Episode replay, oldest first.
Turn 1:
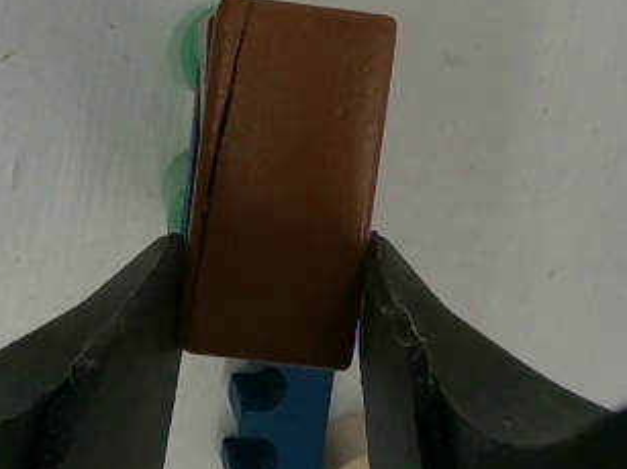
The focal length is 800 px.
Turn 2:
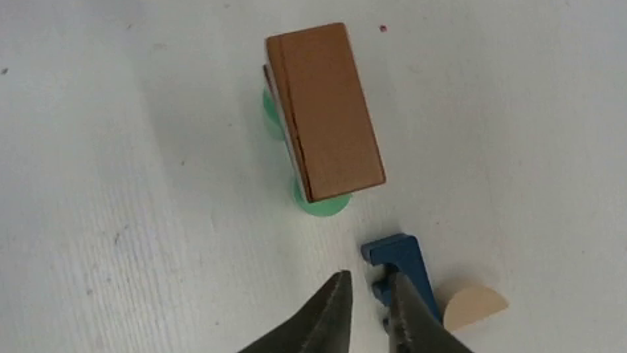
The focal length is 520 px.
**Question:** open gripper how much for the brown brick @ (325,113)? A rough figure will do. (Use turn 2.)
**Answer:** Around 3 cm across.

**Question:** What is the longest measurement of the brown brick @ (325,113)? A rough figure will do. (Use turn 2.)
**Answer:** I make the brown brick @ (325,113) about 6 cm.

